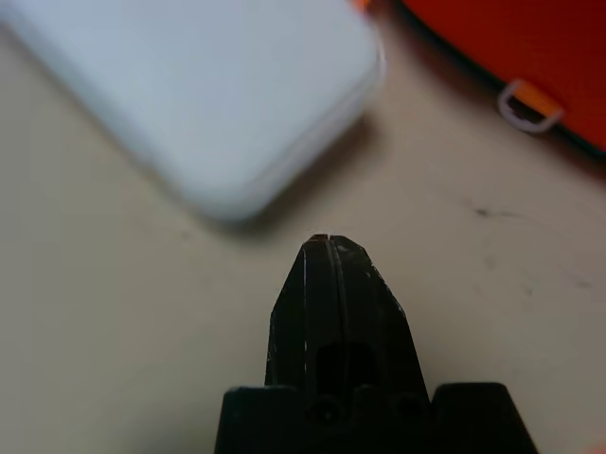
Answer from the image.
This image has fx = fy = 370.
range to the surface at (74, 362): 107 millimetres.
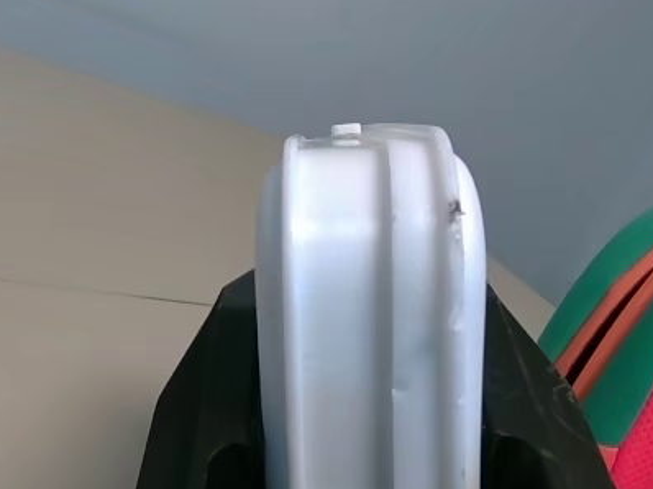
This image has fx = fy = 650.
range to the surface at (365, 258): 73 millimetres.
